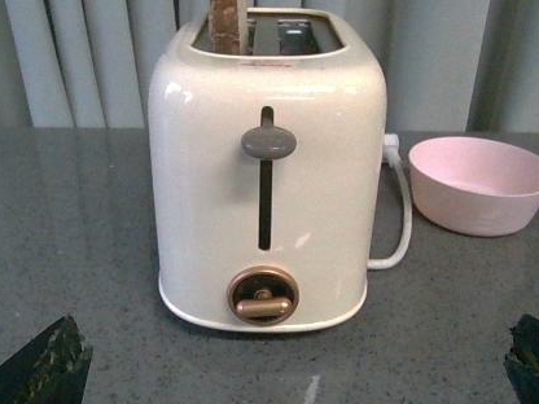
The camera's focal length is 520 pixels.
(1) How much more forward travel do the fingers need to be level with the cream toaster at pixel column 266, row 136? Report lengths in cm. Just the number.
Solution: 13.6
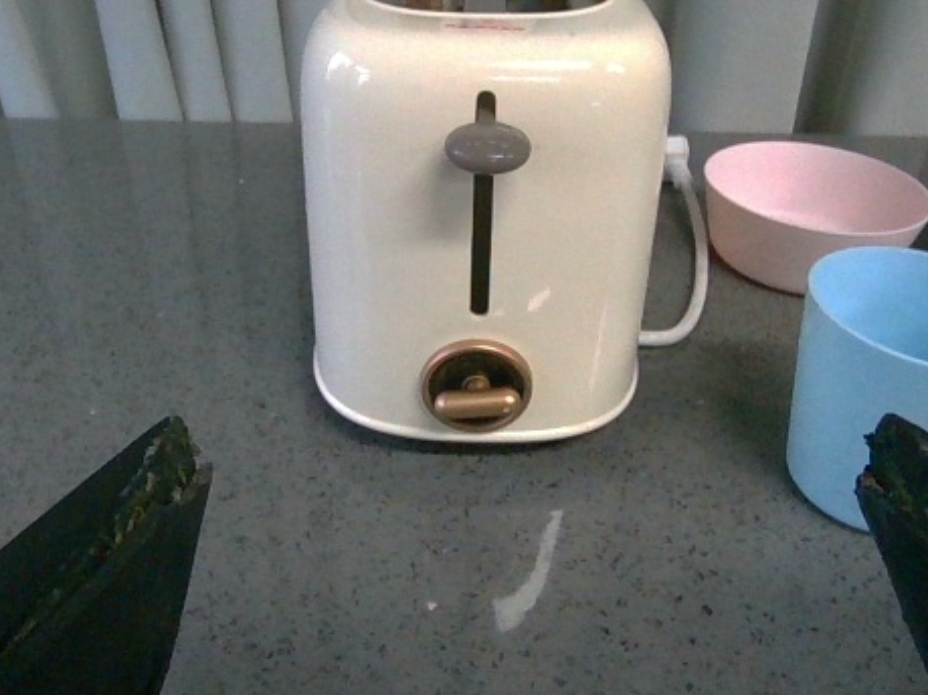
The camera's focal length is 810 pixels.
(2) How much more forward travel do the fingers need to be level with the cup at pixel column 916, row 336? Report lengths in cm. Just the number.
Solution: 17.1
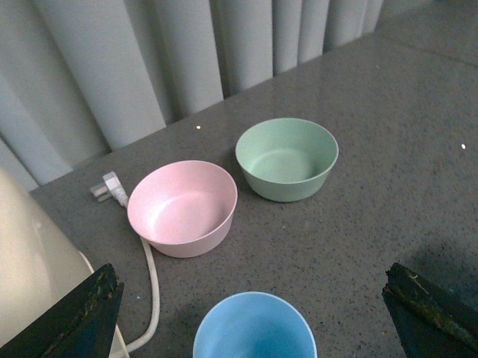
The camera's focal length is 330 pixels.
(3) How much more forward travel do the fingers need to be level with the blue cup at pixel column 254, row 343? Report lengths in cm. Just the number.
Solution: 9.6
